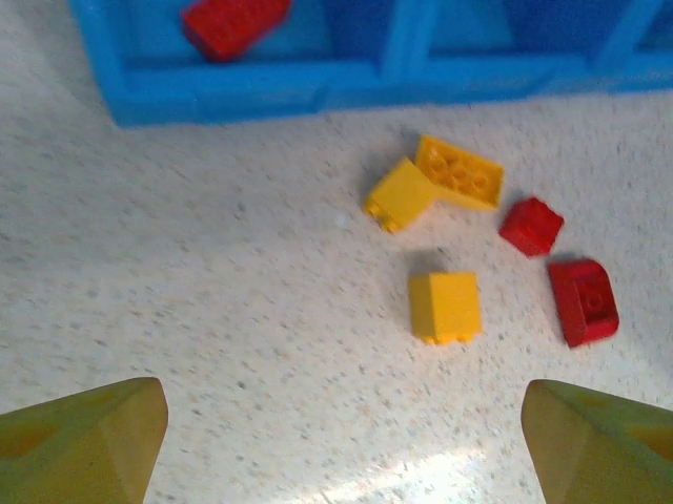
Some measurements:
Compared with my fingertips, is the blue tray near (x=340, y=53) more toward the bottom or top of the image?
top

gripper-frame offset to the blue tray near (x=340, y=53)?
left by 0.3 cm; up by 6.7 cm; forward by 23.4 cm

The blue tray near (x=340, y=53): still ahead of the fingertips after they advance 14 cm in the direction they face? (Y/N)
Y

